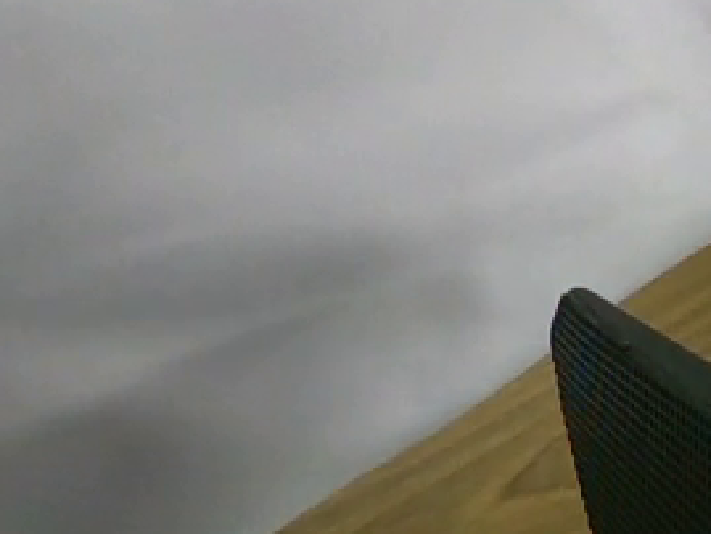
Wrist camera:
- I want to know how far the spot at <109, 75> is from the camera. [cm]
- around 16.5 centimeters
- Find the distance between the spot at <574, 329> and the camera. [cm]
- around 14.3 centimeters
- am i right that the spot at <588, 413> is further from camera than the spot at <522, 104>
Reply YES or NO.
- NO
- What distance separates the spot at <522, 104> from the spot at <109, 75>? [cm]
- around 8.6 centimeters
